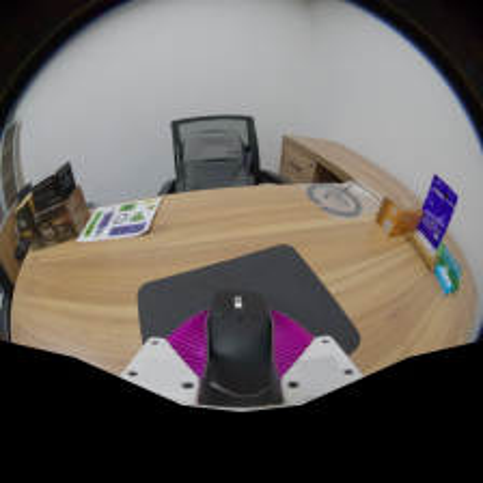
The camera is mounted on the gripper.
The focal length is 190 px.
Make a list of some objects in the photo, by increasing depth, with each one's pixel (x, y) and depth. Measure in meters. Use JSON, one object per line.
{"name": "black mouse pad", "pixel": [285, 281], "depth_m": 0.258}
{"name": "printed paper sheet", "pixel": [132, 218], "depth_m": 0.361}
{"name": "black office chair", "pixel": [242, 126], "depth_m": 0.841}
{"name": "wooden drawer cabinet", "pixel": [298, 164], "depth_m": 1.020}

